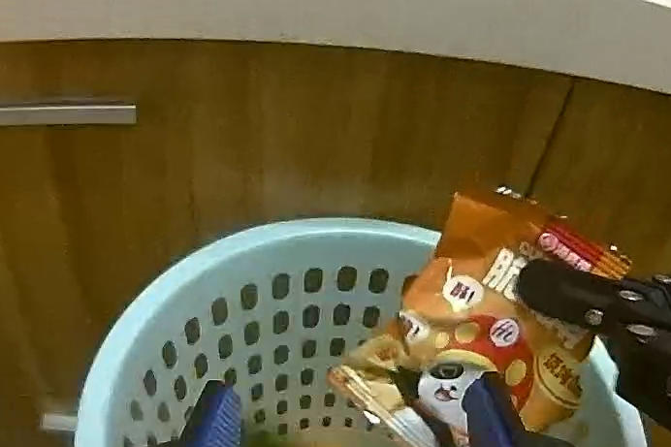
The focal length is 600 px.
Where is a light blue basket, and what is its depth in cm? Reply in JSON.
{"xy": [268, 305], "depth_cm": 35.8}
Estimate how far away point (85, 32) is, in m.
0.235
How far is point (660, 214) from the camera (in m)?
0.390
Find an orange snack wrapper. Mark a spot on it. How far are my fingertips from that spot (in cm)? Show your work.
Where the fingertips would meet: at (355, 401), depth ~ 13.1 cm
Orange snack wrapper: at (462, 323), depth ~ 21.7 cm
Forward = object depth - fingertip depth = 21.7 - 13.1 = 8.6 cm
Right of the fingertips ~ 3.9 cm
Down from the fingertips ~ -0.6 cm
Total distance = sqrt(forward**2 + right**2 + down**2) = sqrt(8.6**2 + 3.9**2 + (-0.6)**2) = 9.5 cm
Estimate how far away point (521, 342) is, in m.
0.209
